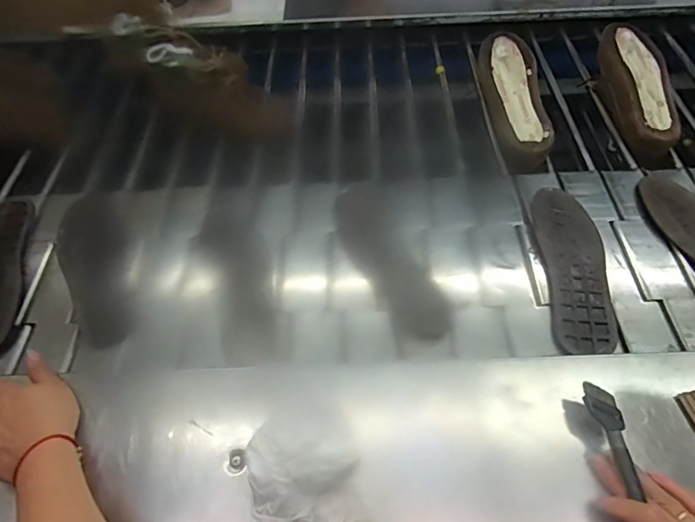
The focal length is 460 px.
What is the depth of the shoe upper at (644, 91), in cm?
73.6
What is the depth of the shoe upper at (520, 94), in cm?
73.6
